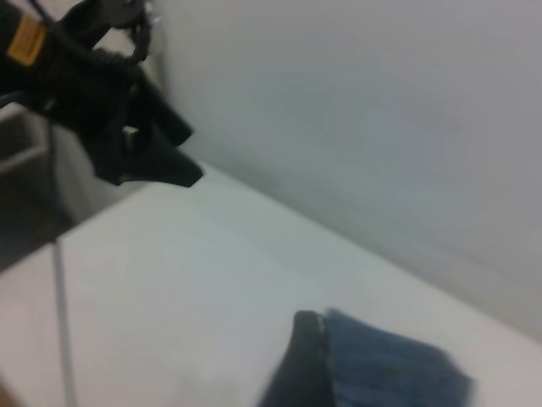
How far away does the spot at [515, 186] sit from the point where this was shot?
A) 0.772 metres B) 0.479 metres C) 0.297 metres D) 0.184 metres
A) 0.772 metres
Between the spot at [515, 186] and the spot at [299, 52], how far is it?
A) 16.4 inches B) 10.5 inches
A) 16.4 inches
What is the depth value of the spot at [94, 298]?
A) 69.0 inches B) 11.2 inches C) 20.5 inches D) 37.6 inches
D) 37.6 inches
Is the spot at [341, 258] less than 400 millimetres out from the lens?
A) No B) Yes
A) No
